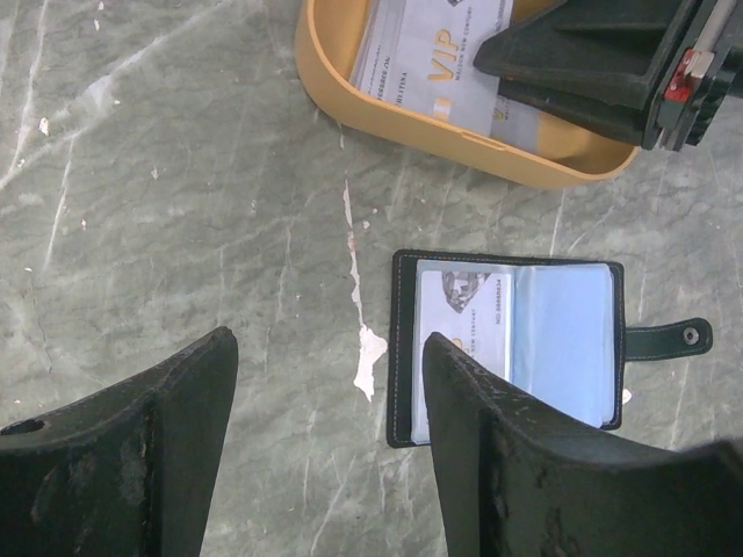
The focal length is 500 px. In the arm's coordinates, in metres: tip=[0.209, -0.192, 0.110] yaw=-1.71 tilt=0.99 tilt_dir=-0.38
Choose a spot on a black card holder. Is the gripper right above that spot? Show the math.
Black card holder: at (680, 339)
Spot straight below the gripper: (264, 328)
Error right in the image ≈ 0.276 m
Error up in the image ≈ -0.007 m
Image right, in the arm's axes = (cos(yaw), sin(yaw)) = (cos(-1.71), sin(-1.71)) = (-0.139, -0.990)
Image up, in the arm's axes = (-sin(yaw), cos(yaw)) = (0.990, -0.139)
Move = error right × image right + error up × image up = 0.276 × (-0.139, -0.990) + (-0.007) × (0.990, -0.139) = (-0.045, -0.272) m
Goal = tip + move = (0.209, -0.192) + (-0.045, -0.272) = (0.164, -0.464) m
Length of the move = √((-0.045)² + (-0.272)²) = 0.276 m
Lined up (within 0.02 m)? 0.276 ≥ 0.02, so no
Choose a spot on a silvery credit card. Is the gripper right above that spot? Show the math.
Silvery credit card: at (464, 289)
Spot straight below the gripper: (264, 328)
Error right in the image ≈ 0.106 m
Error up in the image ≈ 0.022 m
Image right, in the arm's axes = (cos(yaw), sin(yaw)) = (cos(-1.71), sin(-1.71)) = (-0.139, -0.990)
Image up, in the arm's axes = (-sin(yaw), cos(yaw)) = (0.990, -0.139)
Move = error right × image right + error up × image up = 0.106 × (-0.139, -0.990) + 0.022 × (0.990, -0.139) = (0.007, -0.108) m
Goal = tip + move = (0.209, -0.192) + (0.007, -0.108) = (0.216, -0.300) m
Length of the move = √(0.007² + (-0.108)²) = 0.108 m
Lined up (within 0.02 m)? 0.108 ≥ 0.02, so no
